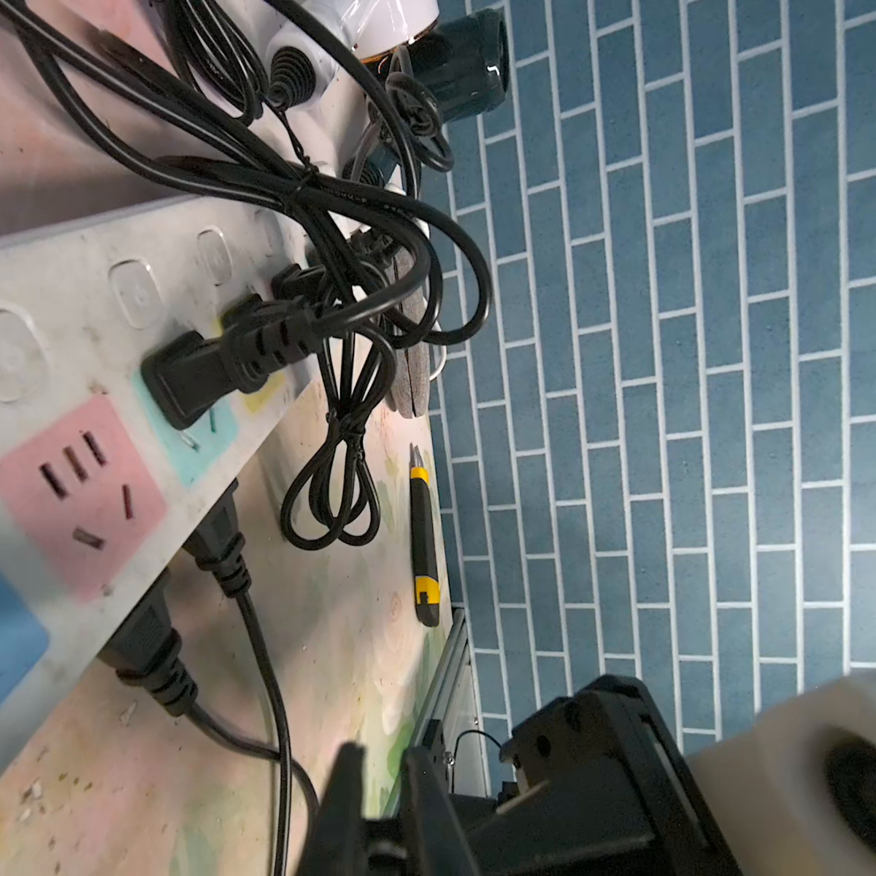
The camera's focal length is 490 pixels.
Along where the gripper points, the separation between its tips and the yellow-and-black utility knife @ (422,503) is 33.6 cm.
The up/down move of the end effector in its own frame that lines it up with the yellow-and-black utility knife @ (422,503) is 14.8 cm down.
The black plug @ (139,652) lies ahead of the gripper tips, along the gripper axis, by 3.4 cm.
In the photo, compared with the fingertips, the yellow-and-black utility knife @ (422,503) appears higher.
